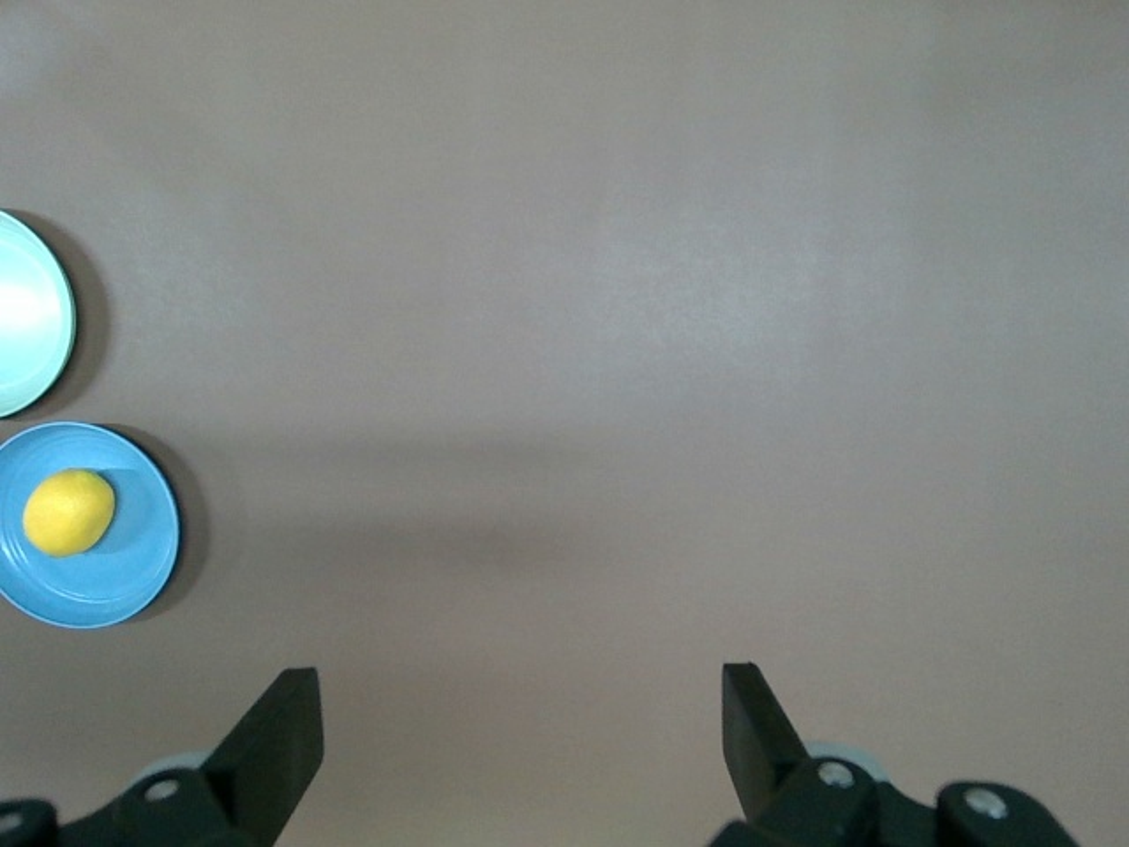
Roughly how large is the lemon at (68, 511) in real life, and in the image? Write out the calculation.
Actual span ≈ 8.1 cm
Edge pixels: (42, 551), (94, 473)
Span in pixels = sqrt((94 - 42)^2 + (551 - 473)^2) = 94 px
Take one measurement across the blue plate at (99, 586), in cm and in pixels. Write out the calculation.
Actual span ≈ 19.7 cm
Edge pixels: (89, 426), (89, 627)
Span in pixels = 627 - 426 = 201 px
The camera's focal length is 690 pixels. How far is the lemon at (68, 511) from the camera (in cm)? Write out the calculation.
Depth = focal length * actual span / span in pixels = 690 * 8.1 / 94 = 59.5 cm
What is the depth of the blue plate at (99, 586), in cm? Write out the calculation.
Depth = focal length * actual span / span in pixels = 690 * 19.7 / 201 = 67.6 cm
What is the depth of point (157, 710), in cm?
68.4
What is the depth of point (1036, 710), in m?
0.642
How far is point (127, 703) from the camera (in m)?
0.685
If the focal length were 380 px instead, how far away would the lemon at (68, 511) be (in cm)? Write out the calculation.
Depth = focal length * actual span / span in pixels = 380 * 8.1 / 94 = 32.7 cm
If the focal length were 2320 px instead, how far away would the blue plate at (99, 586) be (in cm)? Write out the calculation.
Depth = focal length * actual span / span in pixels = 2320 * 19.7 / 201 = 227.4 cm
